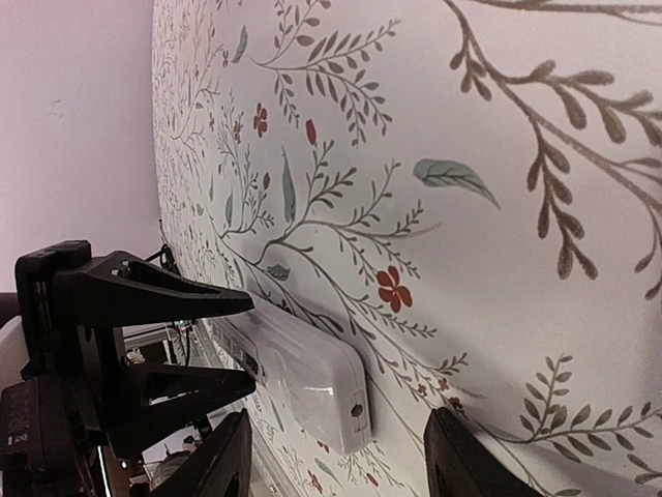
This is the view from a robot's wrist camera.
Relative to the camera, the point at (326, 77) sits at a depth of 107 millimeters.
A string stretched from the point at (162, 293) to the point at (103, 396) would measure 60 millimeters.
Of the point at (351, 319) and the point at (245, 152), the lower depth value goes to the point at (351, 319).
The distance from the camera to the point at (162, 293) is 130 millimeters.
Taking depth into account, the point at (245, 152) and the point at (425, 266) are 129 millimeters apart.
